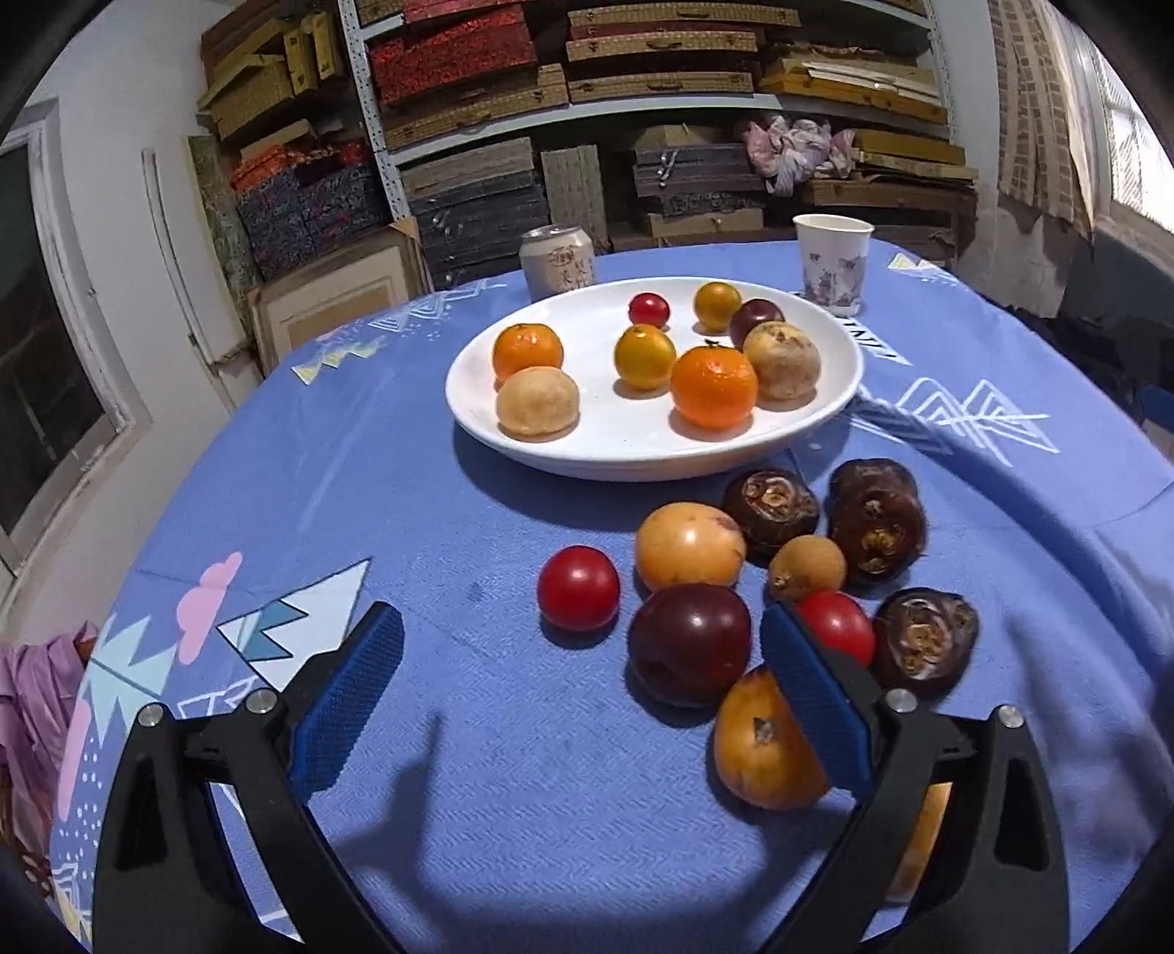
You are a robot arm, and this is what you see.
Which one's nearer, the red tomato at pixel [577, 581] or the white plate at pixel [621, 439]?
Looks like the red tomato.
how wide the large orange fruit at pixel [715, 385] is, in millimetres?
About 44 millimetres across.
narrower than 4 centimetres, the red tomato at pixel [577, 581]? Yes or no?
Yes.
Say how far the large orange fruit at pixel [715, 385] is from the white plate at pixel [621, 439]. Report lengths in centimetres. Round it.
Somewhere around 6 centimetres.
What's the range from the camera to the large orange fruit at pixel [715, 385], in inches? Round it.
Maybe 8 inches.
